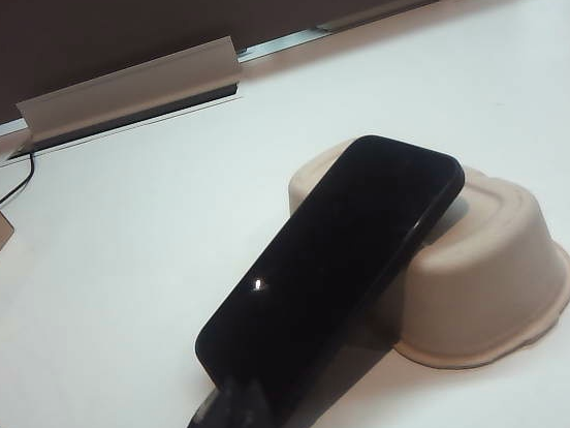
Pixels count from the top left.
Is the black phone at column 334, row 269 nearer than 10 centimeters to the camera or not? No
